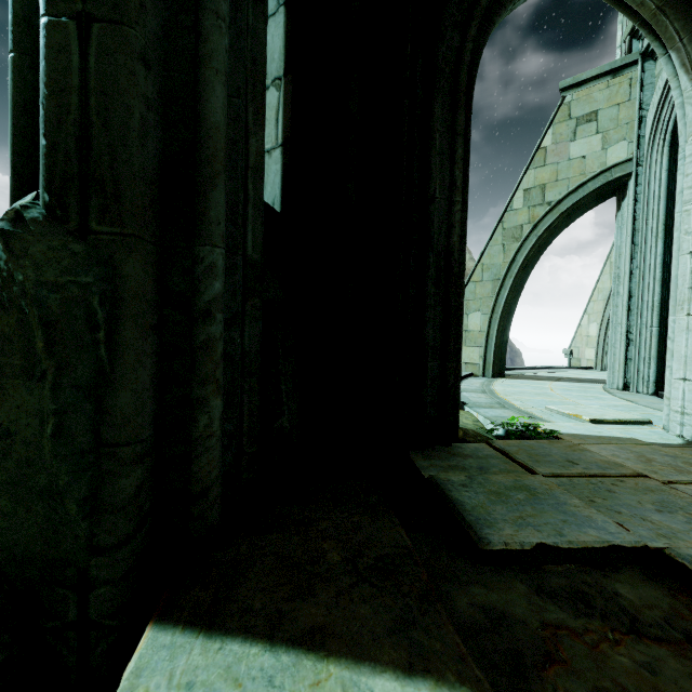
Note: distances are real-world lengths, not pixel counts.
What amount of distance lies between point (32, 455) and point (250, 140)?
139cm

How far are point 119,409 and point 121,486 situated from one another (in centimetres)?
25

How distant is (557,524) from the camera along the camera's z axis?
1719 mm

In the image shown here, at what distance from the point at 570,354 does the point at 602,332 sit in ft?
5.44

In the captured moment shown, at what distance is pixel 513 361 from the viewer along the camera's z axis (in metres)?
50.6

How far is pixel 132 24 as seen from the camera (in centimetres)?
106

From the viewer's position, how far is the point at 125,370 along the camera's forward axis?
1096mm

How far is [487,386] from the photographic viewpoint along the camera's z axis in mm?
7004

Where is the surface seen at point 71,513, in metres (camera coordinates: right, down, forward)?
(-0.84, 0.51, 1.06)

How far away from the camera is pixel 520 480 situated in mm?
2244

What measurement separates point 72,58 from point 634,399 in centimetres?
774

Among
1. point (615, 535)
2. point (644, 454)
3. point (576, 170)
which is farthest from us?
point (576, 170)

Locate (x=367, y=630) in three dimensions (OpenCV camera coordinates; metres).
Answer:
(0.06, 0.76, 0.93)

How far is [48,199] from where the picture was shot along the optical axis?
3.46 ft

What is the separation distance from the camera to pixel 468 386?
693 centimetres

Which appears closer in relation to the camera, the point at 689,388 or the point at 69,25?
the point at 69,25

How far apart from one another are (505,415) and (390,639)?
13.1 ft

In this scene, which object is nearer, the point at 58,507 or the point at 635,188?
the point at 58,507

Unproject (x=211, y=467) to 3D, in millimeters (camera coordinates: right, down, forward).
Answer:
(-497, 449, 1277)

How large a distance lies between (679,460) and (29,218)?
4.27m

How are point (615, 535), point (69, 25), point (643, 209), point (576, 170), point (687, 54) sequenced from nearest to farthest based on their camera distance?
1. point (69, 25)
2. point (615, 535)
3. point (687, 54)
4. point (643, 209)
5. point (576, 170)

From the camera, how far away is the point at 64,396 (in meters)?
1.03

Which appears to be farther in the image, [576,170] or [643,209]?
[576,170]
